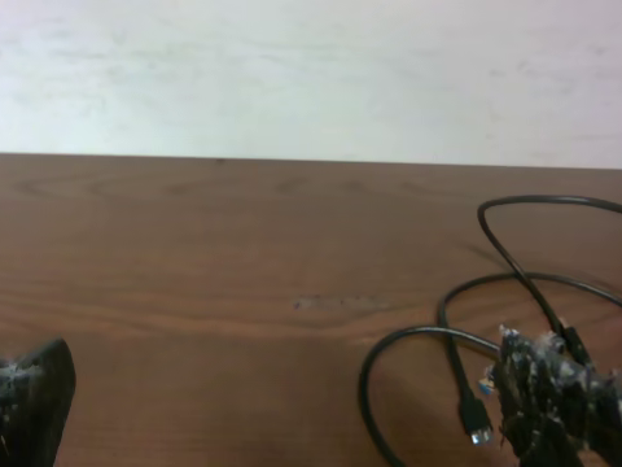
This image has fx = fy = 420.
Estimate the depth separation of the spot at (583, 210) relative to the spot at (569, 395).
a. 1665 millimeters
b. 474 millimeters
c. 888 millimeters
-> b.
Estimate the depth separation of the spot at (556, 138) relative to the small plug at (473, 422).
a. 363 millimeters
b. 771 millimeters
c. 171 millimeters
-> a.
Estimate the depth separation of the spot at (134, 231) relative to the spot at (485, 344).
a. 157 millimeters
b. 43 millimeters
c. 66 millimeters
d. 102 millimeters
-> d.
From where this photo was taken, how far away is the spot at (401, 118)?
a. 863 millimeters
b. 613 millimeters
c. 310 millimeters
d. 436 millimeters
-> b.
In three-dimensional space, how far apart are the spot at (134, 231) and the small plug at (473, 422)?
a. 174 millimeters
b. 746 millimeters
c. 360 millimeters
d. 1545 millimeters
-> c.
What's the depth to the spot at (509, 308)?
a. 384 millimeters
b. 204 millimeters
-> a.
